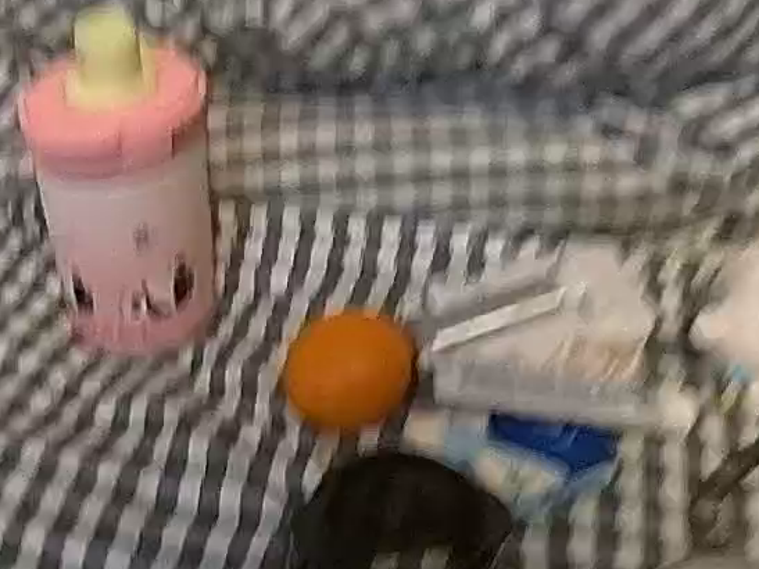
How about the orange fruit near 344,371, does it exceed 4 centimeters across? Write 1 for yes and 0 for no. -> 1
